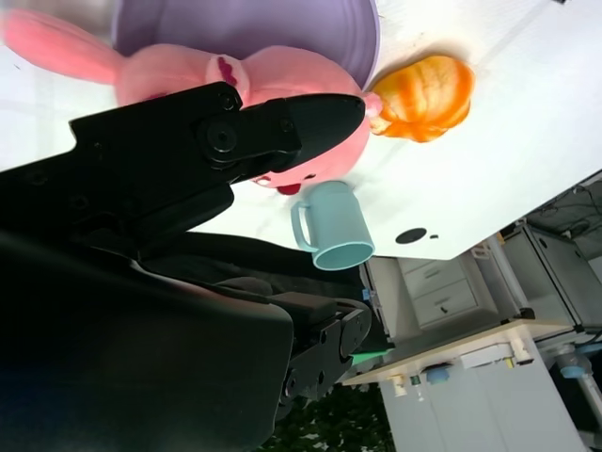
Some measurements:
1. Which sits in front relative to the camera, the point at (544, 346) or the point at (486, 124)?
The point at (486, 124)
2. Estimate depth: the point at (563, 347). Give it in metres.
2.16 m
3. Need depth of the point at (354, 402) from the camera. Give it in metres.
4.83 m
